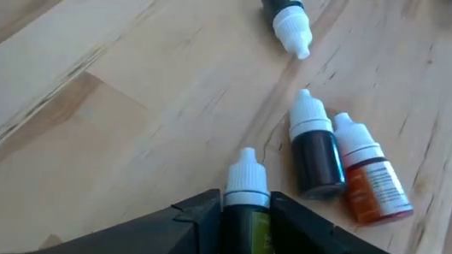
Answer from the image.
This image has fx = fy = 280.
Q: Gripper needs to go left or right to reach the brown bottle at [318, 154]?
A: Right.
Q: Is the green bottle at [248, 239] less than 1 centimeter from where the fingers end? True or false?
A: False.
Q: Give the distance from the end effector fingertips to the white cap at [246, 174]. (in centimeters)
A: Approx. 1.8 centimeters.
